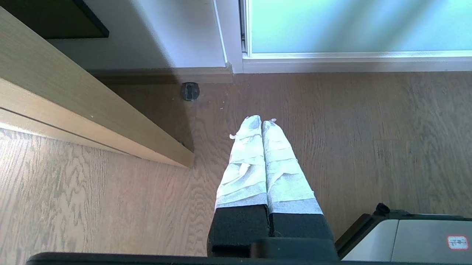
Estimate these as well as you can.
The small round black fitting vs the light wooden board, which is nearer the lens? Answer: light wooden board
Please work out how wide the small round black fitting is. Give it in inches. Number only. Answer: 2.4
